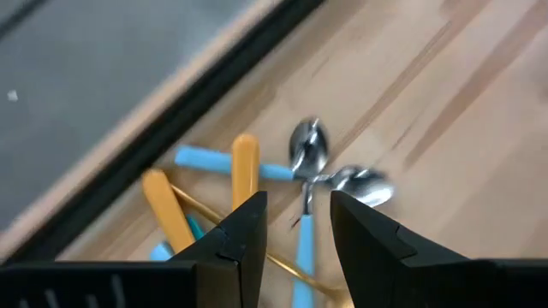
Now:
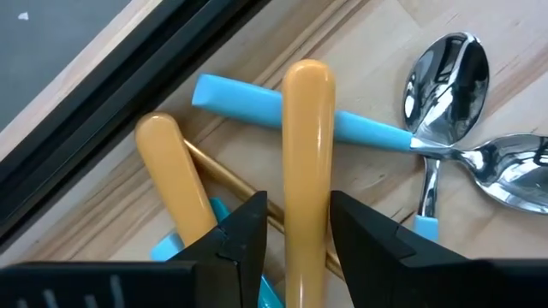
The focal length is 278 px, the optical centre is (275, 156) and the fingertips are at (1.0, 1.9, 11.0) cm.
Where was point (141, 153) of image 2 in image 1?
[145, 193]
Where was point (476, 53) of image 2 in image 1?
[321, 126]
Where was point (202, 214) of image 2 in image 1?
[184, 228]
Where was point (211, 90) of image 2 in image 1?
[186, 154]
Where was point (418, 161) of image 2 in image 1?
[302, 186]
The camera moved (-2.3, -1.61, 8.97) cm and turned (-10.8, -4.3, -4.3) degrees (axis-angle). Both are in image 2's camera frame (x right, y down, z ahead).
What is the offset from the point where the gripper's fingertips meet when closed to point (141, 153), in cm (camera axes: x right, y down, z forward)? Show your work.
Match in image 1: (145, 193)
Lens distortion: small
Corrected for the turn = (145, 193) rotated by (10.8, 4.3, 4.3) degrees = (170, 131)
Disparity in x = 170 − 141 = 29 px
Pixels from centre = 170 − 275 = -105 px
Depth = (focal length × move right − pixels from centre × move ahead) / disparity = (278 × (-2.3) − (-105) × 8.97) / 29 = (-639.4 − (-941.85)) / 29 = 302.45 / 29 = 10.4 cm
Right of the camera = (x − centre x) × depth / focal length = (141 − 275) × 10.4 / 278 = -5.0 cm
Down from the camera = (y − centre y) × depth / focal length = (153 − 156) × 10.4 / 278 = -0.1 cm
Offset = (right, down, depth) − fingertips = (-5.0, -0.1, 10.4) − (1.0, 1.9, 11.0) = (-6.0, -2.0, -0.6) cm
Between the fingers? no
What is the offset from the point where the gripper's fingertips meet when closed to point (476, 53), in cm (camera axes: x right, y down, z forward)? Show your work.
Match in image 1: (321, 126)
Lens distortion: small
Corrected for the turn = (321, 126) rotated by (10.8, 4.3, 4.3) degrees = (349, 75)
Disparity in x = 349 − 476 = -127 px
Pixels from centre = 349 − 275 = 74 px
Depth = (focal length × move right − pixels from centre × move ahead) / disparity = (278 × (-2.3) − 74 × 8.97) / (-127) = (-639.4 − 663.78) / (-127) = -1303.18 / (-127) = 10.3 cm
Right of the camera = (x − centre x) × depth / focal length = (476 − 275) × 10.3 / 278 = 7.4 cm
Down from the camera = (y − centre y) × depth / focal length = (53 − 156) × 10.3 / 278 = -3.8 cm
Offset = (right, down, depth) − fingertips = (7.4, -3.8, 10.3) − (1.0, 1.9, 11.0) = (6.4, -5.7, -0.7) cm
Between the fingers? no
